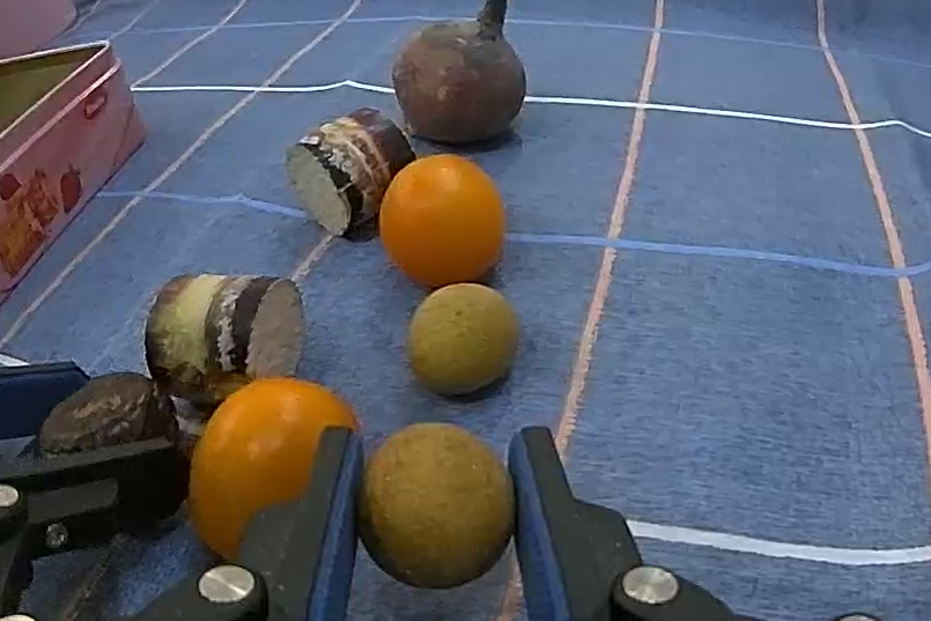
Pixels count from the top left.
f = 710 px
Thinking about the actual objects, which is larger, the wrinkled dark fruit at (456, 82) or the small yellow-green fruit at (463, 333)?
wrinkled dark fruit
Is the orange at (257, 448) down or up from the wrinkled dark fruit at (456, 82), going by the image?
down
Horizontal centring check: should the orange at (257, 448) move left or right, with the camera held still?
right
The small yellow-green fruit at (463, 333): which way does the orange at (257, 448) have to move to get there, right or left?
right
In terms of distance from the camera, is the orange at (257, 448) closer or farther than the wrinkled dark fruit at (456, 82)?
closer
